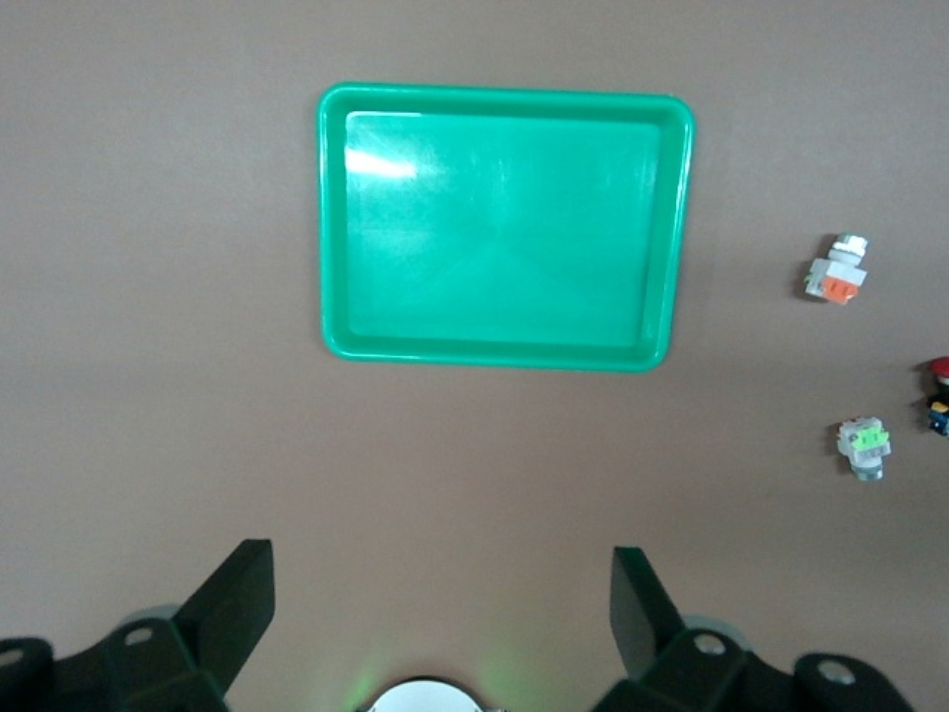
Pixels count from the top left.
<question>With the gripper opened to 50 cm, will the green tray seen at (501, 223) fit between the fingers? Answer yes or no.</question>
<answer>Yes.</answer>
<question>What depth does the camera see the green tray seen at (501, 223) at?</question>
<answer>Approximately 55.3 cm.</answer>
